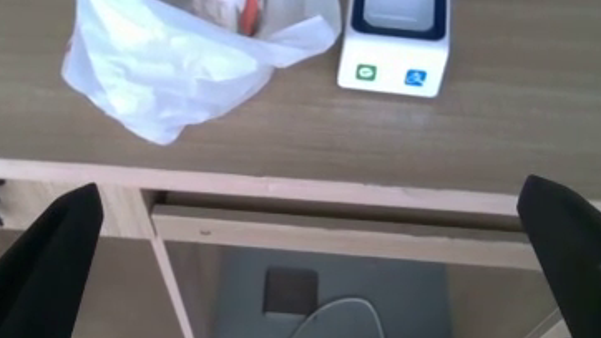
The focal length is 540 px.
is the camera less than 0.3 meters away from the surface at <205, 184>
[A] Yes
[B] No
[B]
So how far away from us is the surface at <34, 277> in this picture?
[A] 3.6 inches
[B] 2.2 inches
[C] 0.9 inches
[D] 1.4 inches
[A]
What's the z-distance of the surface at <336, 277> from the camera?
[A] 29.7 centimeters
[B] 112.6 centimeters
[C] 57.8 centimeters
[B]
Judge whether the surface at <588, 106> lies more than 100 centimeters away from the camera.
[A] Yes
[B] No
[B]
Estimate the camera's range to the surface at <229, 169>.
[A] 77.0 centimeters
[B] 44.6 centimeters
[B]
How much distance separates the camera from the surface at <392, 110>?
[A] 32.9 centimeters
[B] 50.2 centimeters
[B]
